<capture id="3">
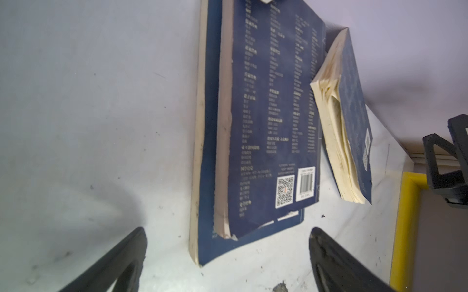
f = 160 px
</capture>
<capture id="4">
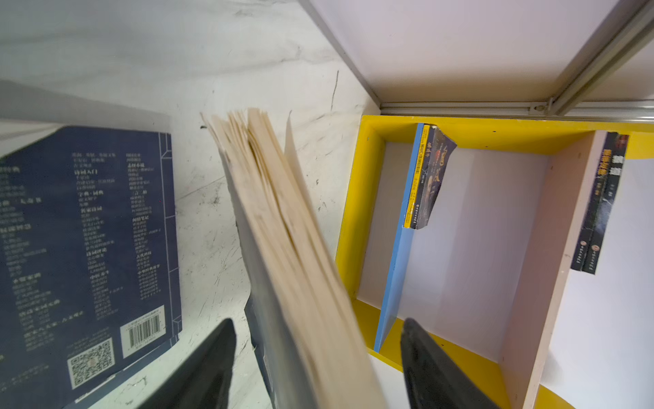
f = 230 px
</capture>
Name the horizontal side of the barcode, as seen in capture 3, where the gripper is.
left
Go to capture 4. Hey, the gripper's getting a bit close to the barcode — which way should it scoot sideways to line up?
left
